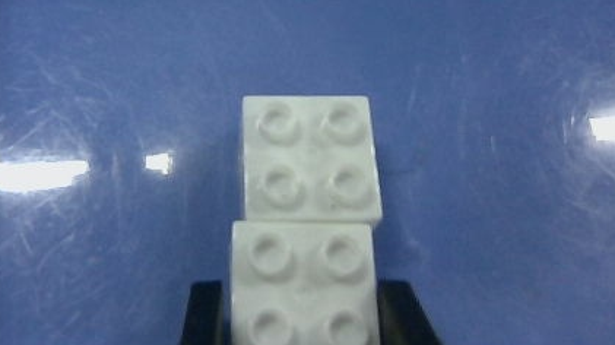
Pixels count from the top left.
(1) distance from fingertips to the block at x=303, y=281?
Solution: Approximately 0.018 meters.
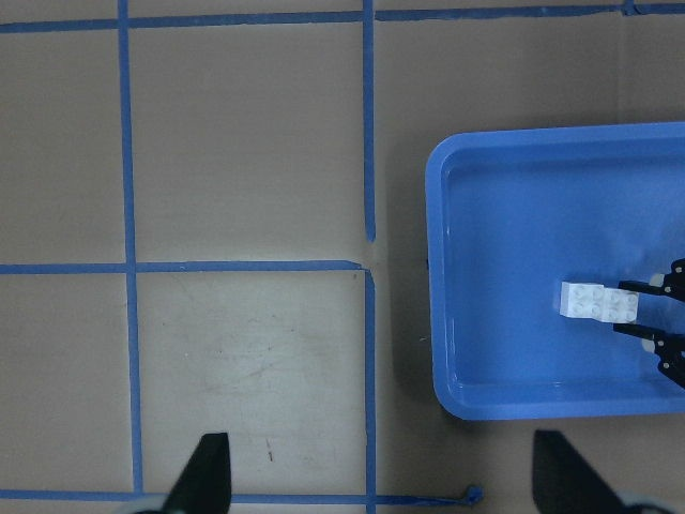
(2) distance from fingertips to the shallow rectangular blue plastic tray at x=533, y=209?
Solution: Approximately 0.377 meters.
